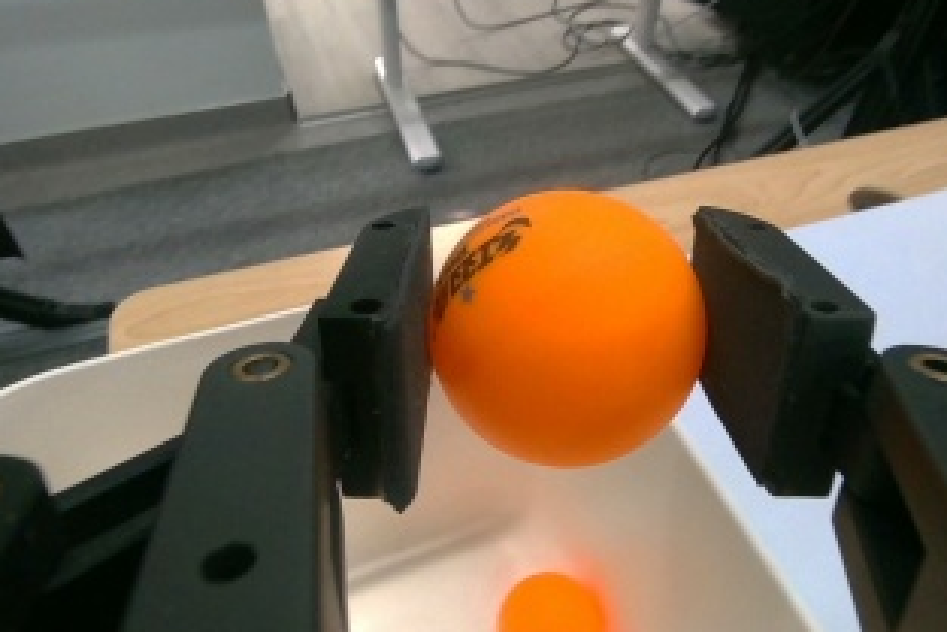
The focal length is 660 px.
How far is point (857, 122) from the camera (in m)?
1.580
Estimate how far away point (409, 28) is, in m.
2.110
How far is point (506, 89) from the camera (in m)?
1.899
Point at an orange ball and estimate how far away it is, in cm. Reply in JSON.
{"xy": [555, 624], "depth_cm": 25.2}
